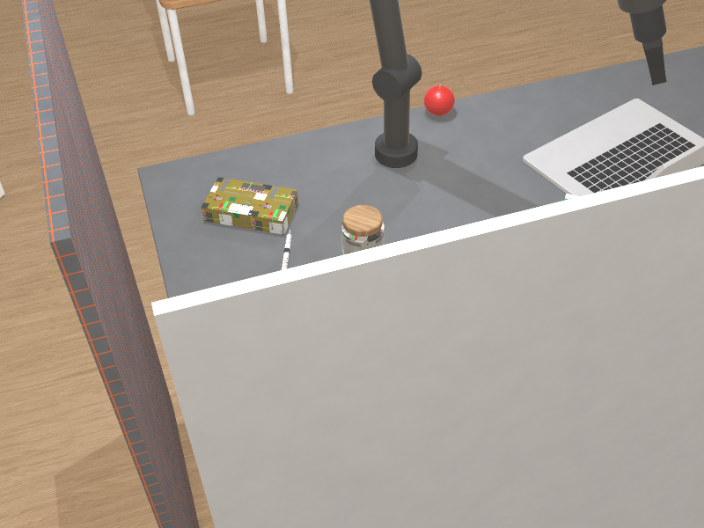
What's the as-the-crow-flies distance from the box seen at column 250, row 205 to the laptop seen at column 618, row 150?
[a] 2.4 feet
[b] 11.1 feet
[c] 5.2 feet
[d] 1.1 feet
[a]

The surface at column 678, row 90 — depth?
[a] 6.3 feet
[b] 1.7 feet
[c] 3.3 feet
[a]

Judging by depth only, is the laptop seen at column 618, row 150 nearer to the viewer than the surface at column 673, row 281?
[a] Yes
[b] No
[b]

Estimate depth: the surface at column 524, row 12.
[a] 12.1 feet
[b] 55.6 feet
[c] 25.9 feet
[a]

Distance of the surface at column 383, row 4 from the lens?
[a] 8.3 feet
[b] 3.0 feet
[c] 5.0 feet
[c]

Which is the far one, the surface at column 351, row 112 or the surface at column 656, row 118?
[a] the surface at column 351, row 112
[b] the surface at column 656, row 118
[a]

